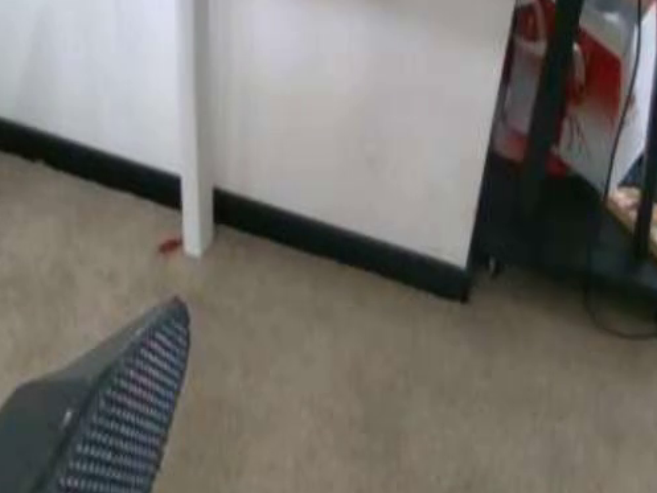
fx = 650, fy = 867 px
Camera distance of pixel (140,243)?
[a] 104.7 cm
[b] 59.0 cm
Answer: a
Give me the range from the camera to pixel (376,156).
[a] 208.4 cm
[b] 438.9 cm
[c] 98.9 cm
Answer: c
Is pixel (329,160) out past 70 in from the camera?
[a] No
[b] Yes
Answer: a
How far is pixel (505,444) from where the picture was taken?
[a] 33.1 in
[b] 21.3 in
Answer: a
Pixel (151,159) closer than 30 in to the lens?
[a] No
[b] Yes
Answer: a
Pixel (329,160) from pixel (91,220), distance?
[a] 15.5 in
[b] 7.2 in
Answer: a
